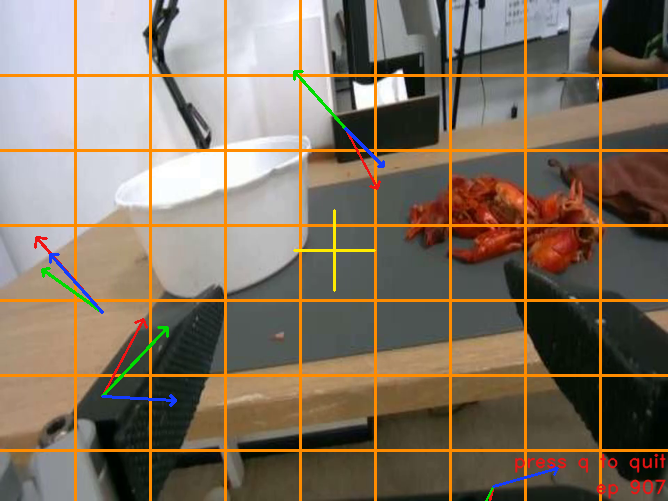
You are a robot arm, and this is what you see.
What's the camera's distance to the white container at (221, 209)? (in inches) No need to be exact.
Roughly 13 inches
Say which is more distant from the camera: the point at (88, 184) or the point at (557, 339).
The point at (88, 184)
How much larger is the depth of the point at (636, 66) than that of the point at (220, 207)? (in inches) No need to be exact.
Roughly 51 inches
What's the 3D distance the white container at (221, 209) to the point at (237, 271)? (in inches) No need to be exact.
Roughly 2 inches
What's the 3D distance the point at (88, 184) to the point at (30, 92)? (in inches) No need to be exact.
Roughly 8 inches
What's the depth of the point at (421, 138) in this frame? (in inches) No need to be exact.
Roughly 30 inches
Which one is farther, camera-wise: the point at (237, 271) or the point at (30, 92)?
The point at (30, 92)
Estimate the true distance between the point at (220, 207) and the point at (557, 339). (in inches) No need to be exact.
Roughly 12 inches
